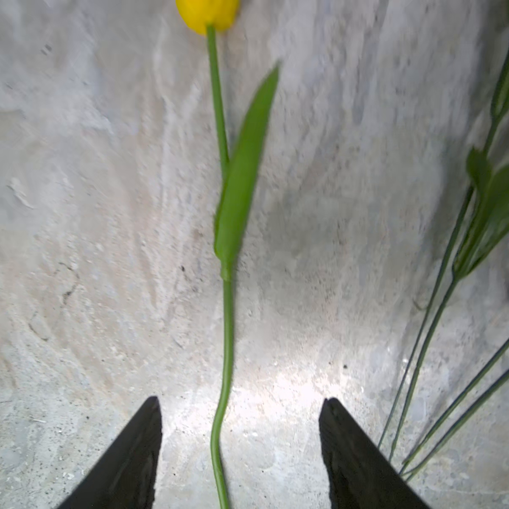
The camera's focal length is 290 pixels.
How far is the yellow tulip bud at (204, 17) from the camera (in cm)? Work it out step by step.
Actual span: about 2.9 cm
Edge pixels: (182, 17), (234, 17)
Apparent span = 234 - 182 = 52 px
Distance from the camera = focal length * actual span / apparent span = 290 * 2.9 / 52 = 16.2 cm
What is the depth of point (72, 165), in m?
0.197
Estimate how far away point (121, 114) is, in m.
0.187
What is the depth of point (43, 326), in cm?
20.7
